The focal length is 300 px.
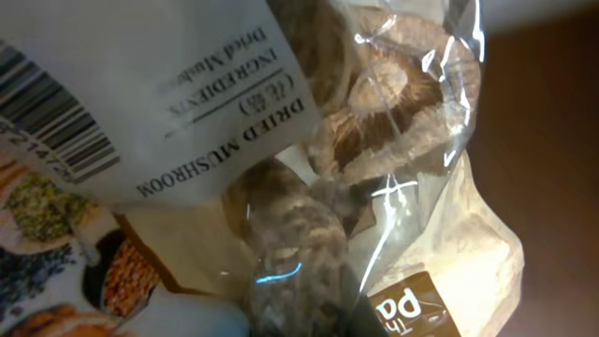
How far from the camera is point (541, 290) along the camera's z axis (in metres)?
0.39

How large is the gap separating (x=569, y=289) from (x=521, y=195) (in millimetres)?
128

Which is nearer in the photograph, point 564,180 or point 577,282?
point 577,282

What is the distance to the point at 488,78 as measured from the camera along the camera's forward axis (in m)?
0.49

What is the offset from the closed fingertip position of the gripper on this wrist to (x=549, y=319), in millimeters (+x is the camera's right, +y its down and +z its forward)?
(321, 158, 288)

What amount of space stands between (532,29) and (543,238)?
13.50 inches

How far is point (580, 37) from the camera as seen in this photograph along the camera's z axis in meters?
0.48

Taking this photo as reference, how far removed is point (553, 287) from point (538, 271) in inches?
0.91

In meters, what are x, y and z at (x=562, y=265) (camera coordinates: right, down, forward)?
(0.349, 0.129, 0.395)

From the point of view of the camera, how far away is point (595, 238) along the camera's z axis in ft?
1.30

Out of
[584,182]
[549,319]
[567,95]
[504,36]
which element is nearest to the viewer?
[549,319]

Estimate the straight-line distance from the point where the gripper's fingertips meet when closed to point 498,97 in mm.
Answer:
522

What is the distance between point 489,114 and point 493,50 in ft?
0.40

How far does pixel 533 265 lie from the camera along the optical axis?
1.321 feet

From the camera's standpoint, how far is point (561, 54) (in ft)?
1.56

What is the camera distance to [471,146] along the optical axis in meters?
0.47

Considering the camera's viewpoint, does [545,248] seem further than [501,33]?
No

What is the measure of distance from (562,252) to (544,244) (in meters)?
0.02

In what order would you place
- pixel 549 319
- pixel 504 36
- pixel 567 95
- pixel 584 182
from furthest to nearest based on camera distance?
1. pixel 504 36
2. pixel 567 95
3. pixel 584 182
4. pixel 549 319

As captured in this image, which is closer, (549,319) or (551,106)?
(549,319)

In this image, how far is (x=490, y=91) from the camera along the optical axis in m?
0.49

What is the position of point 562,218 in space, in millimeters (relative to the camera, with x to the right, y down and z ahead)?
(362, 70, 411)

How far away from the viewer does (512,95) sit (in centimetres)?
47.5

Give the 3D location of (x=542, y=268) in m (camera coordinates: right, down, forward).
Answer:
(0.327, 0.134, 0.400)

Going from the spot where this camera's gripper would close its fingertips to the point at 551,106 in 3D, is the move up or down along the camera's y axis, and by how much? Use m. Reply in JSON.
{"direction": "up", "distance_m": 0.128}

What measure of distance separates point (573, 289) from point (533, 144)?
7.88 inches
